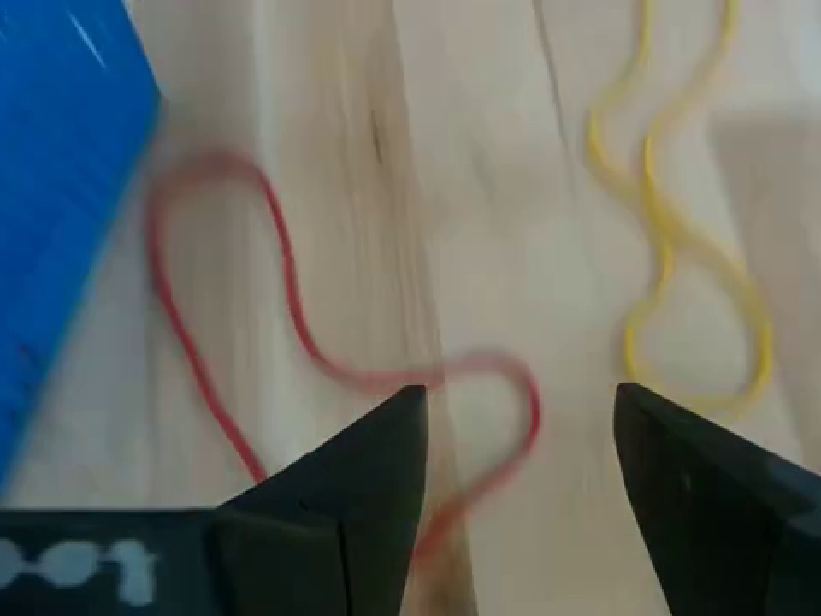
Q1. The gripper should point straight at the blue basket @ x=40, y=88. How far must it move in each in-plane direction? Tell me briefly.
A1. Slide 10.1 centimeters to the left and 6.1 centimeters up.

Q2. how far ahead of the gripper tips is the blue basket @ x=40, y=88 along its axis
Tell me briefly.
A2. 2.7 centimeters or so.

